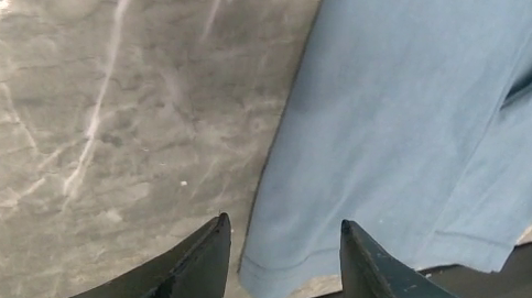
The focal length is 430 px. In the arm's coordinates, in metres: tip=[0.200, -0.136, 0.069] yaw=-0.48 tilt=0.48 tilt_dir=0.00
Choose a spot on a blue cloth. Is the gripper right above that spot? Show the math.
Blue cloth: at (482, 41)
Where the gripper would land: (230, 136)
Error right in the image ≈ 0.137 m
Error up in the image ≈ 0.025 m
Image right, in the arm's axes = (cos(yaw), sin(yaw)) = (cos(-0.48), sin(-0.48)) = (0.887, -0.462)
Image up, in the arm's axes = (-sin(yaw), cos(yaw)) = (0.462, 0.887)
Move = error right * image right + error up * image up = 0.137 * (0.887, -0.462) + 0.025 * (0.462, 0.887) = (0.133, -0.041) m
Goal = tip + move = (0.200, -0.136) + (0.133, -0.041) = (0.333, -0.177) m
Distance to move = sqrt(0.133^2 + (-0.041)^2) = 0.139 m
Lined up (within 0.02 m)? 0.139 >= 0.02, so no
